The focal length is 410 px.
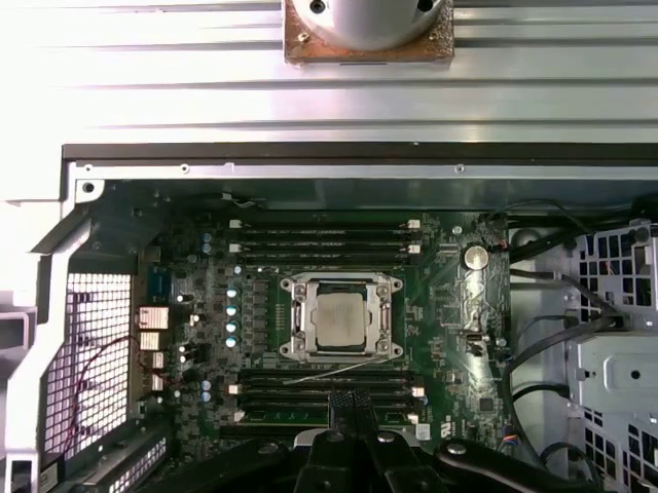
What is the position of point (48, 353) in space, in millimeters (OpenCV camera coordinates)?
(-143, 53, 208)

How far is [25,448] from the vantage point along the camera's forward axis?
19.9 cm

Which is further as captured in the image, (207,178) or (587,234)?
(587,234)

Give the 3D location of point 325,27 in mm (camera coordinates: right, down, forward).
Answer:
(-1, -196, 356)

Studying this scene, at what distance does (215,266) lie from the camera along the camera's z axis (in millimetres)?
351

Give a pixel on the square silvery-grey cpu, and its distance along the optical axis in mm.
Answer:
(339,317), 337 mm

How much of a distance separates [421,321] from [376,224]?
0.297ft

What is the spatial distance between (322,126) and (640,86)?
0.290m

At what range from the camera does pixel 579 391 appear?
260mm

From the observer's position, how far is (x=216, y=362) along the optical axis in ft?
1.132

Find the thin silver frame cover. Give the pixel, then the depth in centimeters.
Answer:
(299,319), 34.2 centimeters

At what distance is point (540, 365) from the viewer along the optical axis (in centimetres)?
35.2

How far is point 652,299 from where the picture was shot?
0.269m

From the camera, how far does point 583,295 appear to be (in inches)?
13.35

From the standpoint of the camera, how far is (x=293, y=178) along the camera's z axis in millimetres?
203

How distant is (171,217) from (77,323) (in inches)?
5.15

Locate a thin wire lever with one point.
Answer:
(339, 371)

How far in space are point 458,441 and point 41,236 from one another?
0.702ft

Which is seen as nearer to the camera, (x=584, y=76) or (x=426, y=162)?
(x=426, y=162)

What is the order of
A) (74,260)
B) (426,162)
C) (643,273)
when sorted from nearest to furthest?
(426,162) < (74,260) < (643,273)
